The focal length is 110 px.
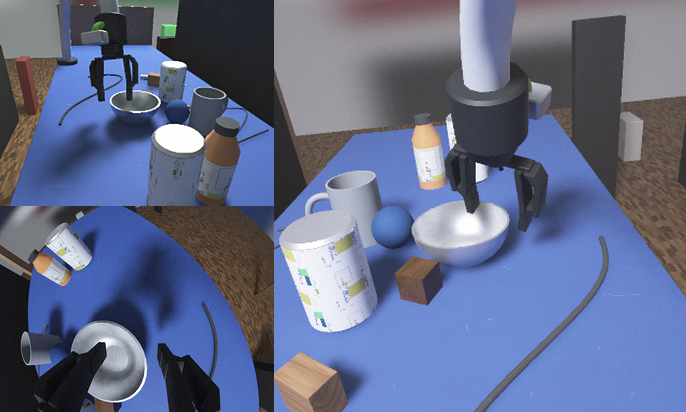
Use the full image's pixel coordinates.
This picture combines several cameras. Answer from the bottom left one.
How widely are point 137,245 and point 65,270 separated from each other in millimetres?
194

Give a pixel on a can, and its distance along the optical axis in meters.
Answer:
(69, 247), 0.172 meters

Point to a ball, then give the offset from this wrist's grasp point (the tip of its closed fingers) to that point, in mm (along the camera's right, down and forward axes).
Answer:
(59,352), offset (-129, 26, 23)

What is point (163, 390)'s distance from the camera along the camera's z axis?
0.477 feet

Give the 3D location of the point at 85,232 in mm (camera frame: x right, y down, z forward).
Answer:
(-193, -289, 308)

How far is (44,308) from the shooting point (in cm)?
25.7

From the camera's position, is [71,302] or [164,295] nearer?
[164,295]

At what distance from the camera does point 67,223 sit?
143 mm

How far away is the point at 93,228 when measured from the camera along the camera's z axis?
0.997 ft

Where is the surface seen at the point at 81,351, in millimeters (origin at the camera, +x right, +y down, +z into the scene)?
(-96, 73, 162)

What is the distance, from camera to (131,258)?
0.223 m

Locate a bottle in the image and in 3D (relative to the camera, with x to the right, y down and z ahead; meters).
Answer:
(50,268), at (-0.200, -0.095, 0.184)

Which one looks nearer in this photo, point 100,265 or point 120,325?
point 120,325

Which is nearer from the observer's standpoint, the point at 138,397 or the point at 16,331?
the point at 138,397

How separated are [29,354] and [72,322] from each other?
5.55 inches

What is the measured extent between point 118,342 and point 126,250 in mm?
202

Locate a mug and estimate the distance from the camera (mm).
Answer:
[37,347], 135 mm

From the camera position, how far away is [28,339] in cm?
15.0

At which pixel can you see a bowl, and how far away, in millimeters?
(118, 362), 170 millimeters

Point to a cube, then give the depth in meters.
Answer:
[106,405], 0.124 meters

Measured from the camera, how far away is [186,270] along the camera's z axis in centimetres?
18.9

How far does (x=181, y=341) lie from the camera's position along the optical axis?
162mm

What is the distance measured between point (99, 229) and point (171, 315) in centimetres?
35.7
